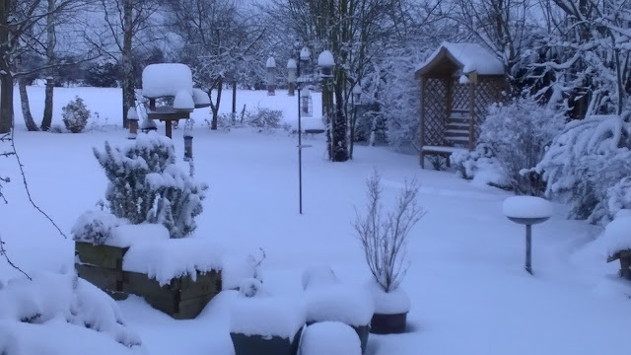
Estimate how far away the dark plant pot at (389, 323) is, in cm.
516.8
